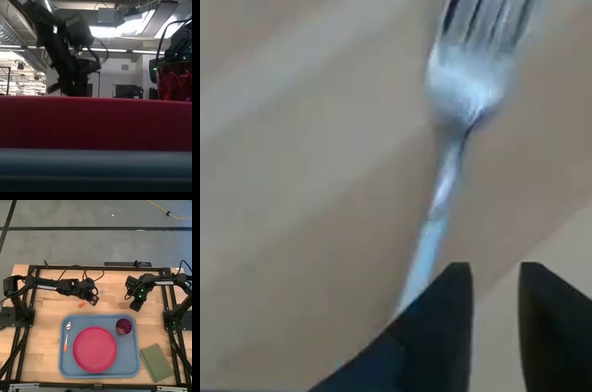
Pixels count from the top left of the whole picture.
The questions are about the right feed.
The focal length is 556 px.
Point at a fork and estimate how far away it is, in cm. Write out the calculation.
Position in the image: (469, 69)
Edges: (425, 83), (496, 107)
Apparent size = √((496 − 425)² + (107 − 83)²) = 75 px
Real size ≈ 2.4 cm
Depth = focal length × real size / apparent size = 556 × 2.4 / 75 = 17.8 cm
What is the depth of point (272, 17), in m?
0.161
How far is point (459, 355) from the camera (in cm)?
7.2
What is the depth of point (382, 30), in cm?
16.9
